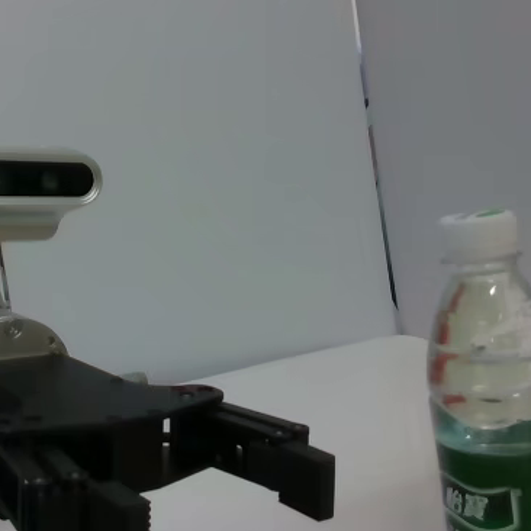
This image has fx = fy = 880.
[INFO] estimated width of the white-green cap: 2.0 centimetres
[INFO] viewer distance to the white-green cap: 36.9 centimetres
[INFO] the white-green cap length: 3.0 centimetres
[INFO] the bottle z distance from camera: 35.9 centimetres
